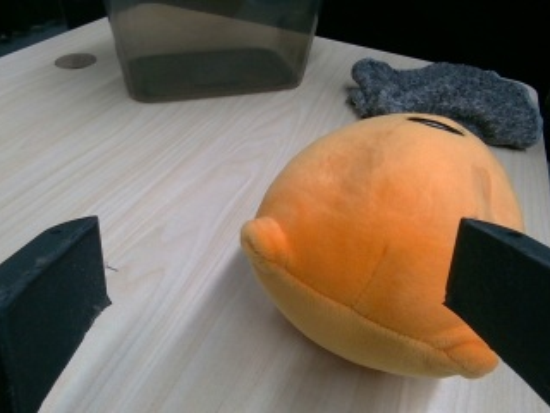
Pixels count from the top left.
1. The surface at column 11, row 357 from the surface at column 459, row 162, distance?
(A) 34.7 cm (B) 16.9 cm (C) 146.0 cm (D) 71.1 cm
B
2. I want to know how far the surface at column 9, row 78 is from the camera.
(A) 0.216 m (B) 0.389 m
B
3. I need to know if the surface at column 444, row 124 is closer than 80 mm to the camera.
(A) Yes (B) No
B
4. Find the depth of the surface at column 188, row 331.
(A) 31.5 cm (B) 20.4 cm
B
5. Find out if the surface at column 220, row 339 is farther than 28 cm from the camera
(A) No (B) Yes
A
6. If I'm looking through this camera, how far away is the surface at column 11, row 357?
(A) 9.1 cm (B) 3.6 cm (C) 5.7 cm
C
